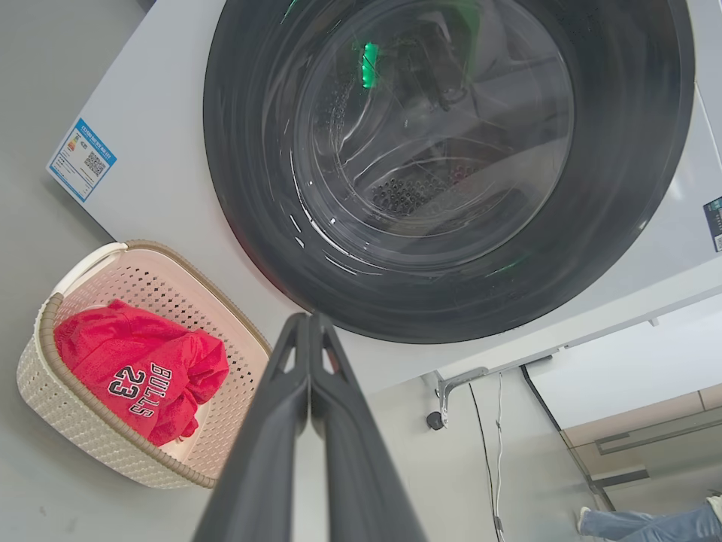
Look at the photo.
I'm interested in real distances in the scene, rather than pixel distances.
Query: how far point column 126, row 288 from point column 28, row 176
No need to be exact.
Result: Just about 9 in.
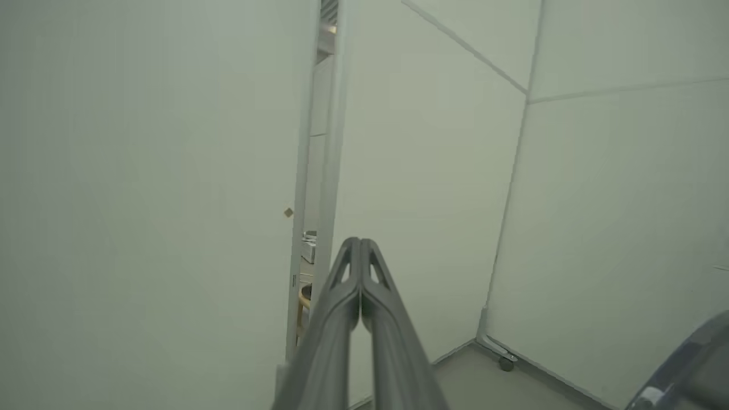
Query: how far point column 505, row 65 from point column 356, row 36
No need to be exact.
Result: Just about 23 in.
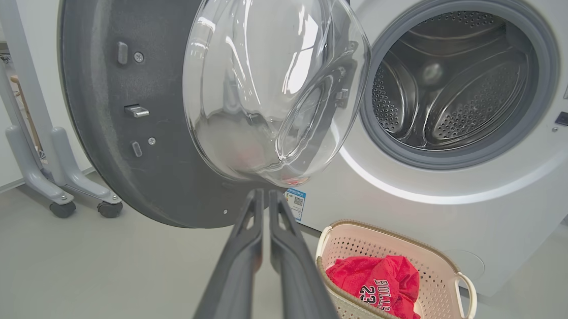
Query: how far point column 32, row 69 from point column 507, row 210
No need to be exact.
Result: Just about 43 in.
